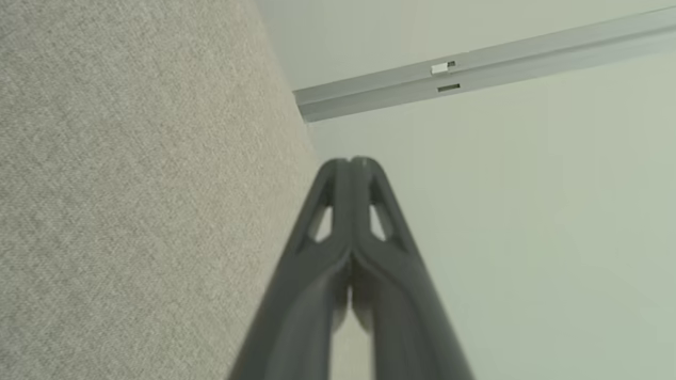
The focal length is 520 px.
> how far is point (662, 84) from point (188, 249) in real life
(Unit: centimeters)
70.2
> Which of these two is further from the camera: point (214, 243), point (337, 80)?
point (337, 80)
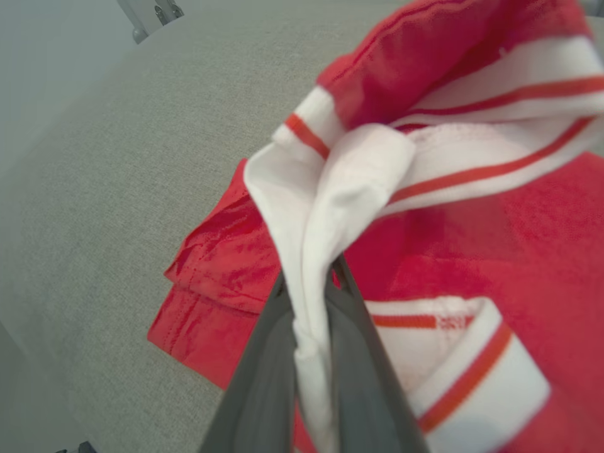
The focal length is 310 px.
> how far is point (134, 392) from the garment at (529, 239) in real life
(Unit: centimeters)
25.1
> Which of these two is further from the camera: point (165, 242), point (585, 175)?
point (165, 242)
